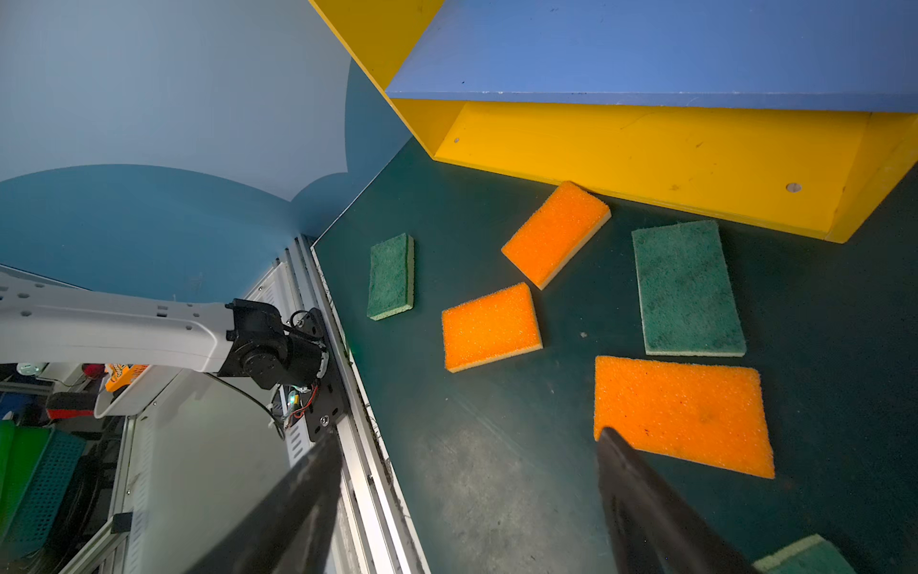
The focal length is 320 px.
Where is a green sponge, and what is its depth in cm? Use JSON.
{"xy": [690, 317], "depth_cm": 27.8}
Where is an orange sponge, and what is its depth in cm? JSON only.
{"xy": [683, 411], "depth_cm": 25.5}
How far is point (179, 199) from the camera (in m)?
0.567
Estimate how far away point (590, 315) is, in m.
0.340
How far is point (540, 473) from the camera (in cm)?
30.3
